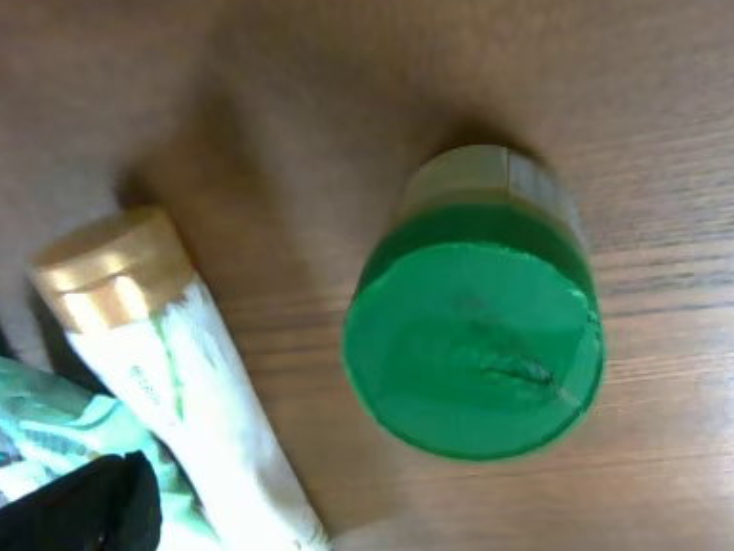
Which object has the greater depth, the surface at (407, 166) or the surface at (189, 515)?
surface at (189, 515)

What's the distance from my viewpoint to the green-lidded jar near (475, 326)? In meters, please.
0.15

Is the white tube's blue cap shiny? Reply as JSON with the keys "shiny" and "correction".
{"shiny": true, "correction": "The cap on the white tube is gold, not blue."}

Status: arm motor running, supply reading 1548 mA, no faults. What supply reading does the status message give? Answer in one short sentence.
The supply reading is 1548 mA.

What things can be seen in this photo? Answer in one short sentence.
A green-lidded container, a white tube with a gold cap, a pale green and white crinkled item and a black gripper part are on or above a wooden surface.

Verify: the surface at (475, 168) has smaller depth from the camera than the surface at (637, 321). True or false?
true

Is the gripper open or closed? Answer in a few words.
Can't tell; only one part shows.

